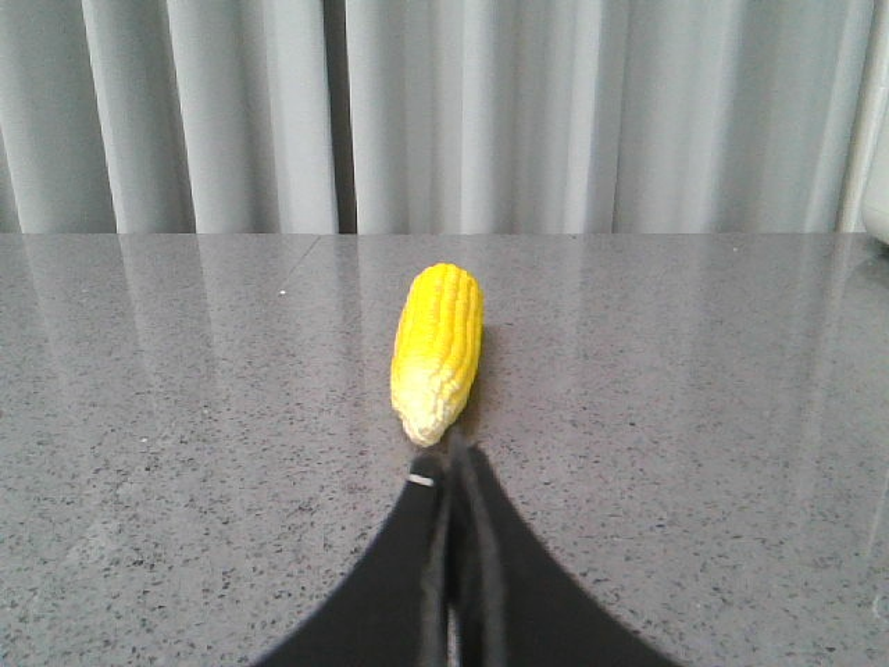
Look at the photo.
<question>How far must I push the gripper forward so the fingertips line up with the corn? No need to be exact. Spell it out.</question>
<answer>two hundred fourteen millimetres</answer>
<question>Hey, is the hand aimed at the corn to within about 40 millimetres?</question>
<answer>no</answer>
